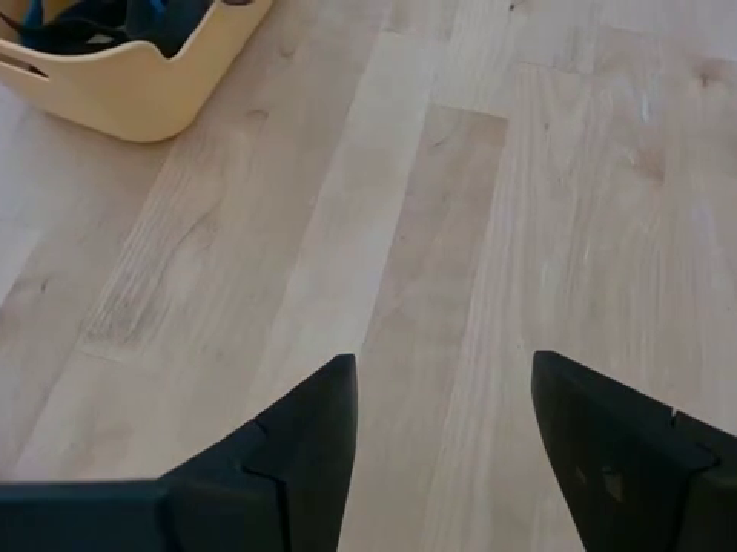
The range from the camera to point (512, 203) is 27 cm.
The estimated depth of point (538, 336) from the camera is 24 cm.
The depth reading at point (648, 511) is 6 cm.
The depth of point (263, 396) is 23 cm.
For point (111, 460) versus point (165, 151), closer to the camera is point (111, 460).
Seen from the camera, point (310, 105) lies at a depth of 30 cm.
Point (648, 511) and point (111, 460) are 23 cm apart.
